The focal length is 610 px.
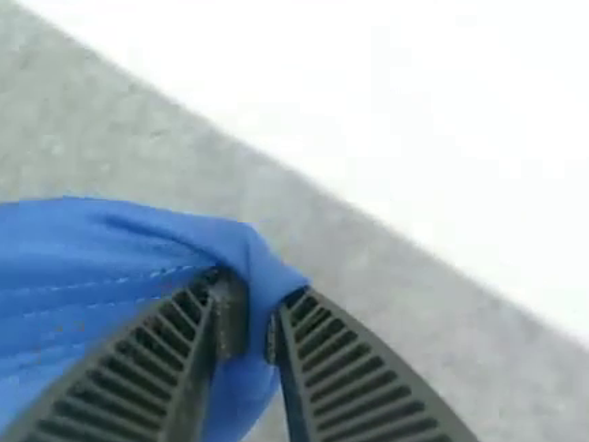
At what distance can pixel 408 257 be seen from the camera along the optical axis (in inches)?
16.44

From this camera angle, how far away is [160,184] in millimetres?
341

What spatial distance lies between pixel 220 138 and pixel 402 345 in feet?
0.558

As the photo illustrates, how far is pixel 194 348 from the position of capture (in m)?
0.108

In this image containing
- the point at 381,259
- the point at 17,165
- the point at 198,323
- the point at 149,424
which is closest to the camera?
the point at 149,424

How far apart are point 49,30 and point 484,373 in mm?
342

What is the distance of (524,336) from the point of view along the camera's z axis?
17.56 inches

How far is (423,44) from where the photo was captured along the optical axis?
34.5 centimetres

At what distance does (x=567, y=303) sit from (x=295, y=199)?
21.7 cm

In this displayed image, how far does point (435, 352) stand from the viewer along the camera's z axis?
39.7cm

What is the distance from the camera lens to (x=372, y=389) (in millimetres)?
99

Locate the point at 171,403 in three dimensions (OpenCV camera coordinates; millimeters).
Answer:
(-18, 27, 94)

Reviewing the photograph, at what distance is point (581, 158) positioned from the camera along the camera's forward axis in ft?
1.226

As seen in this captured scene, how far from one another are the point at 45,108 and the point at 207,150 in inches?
3.64

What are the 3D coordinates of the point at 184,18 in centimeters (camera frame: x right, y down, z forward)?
(-6.4, -11.8, 35.1)

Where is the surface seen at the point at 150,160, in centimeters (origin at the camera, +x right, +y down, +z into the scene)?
(-8.1, -3.4, 34.4)

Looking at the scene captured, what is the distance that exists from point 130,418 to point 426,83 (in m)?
0.305

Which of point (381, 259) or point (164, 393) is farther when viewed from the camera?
point (381, 259)

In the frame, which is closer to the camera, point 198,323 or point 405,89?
point 198,323

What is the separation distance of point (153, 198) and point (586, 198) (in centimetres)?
26.5

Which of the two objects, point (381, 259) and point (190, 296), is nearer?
point (190, 296)

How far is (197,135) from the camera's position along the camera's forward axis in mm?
367

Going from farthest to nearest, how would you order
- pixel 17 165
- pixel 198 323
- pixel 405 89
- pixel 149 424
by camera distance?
pixel 405 89, pixel 17 165, pixel 198 323, pixel 149 424
